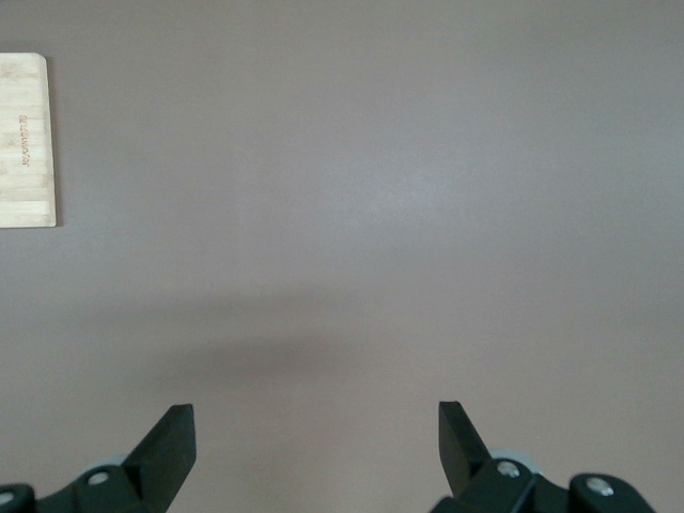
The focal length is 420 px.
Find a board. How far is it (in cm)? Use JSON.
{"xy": [27, 171], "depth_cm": 57.6}
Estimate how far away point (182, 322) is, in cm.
60.9
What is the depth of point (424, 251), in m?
0.608
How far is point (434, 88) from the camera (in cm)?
59.4
